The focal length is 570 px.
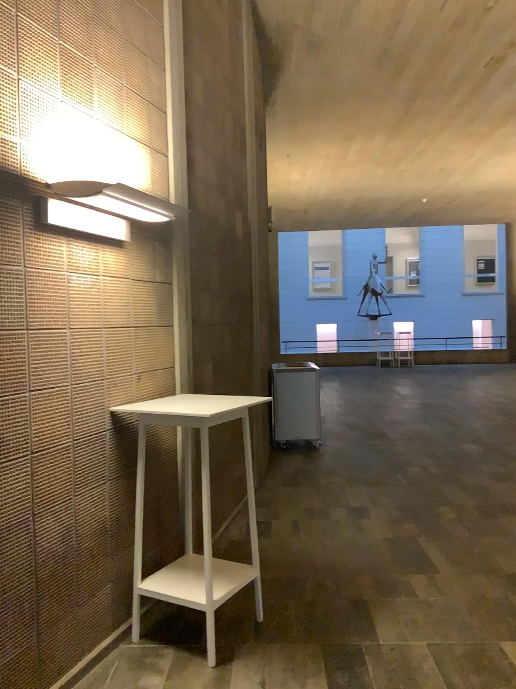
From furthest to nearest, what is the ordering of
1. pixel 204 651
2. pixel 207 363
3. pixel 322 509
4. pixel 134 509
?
pixel 322 509
pixel 207 363
pixel 134 509
pixel 204 651

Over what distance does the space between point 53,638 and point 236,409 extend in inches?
50.3

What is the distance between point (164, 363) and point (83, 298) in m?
0.87

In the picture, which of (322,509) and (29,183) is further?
(322,509)

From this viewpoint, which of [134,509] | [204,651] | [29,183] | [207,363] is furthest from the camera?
[207,363]

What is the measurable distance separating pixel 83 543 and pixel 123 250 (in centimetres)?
145

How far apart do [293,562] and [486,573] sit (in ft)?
3.90

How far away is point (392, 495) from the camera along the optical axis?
4.99 metres

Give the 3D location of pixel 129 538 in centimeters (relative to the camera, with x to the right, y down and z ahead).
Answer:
(-67, 105, 298)

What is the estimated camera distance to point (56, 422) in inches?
97.2

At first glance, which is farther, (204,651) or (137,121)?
(137,121)

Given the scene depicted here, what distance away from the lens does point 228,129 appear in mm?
4711

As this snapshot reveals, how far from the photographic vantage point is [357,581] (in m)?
3.40

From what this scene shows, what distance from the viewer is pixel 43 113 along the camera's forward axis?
7.89ft

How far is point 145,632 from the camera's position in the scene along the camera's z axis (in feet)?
9.50

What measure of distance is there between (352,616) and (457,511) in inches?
75.1

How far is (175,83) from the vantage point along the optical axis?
3.49 metres

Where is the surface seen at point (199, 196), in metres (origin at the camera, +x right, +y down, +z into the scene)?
(-0.42, -1.02, 4.14)

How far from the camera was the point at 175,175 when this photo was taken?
345cm

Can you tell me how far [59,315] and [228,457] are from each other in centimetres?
228

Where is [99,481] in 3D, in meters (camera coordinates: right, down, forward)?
(-0.76, 0.70, 2.76)

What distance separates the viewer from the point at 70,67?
8.47ft
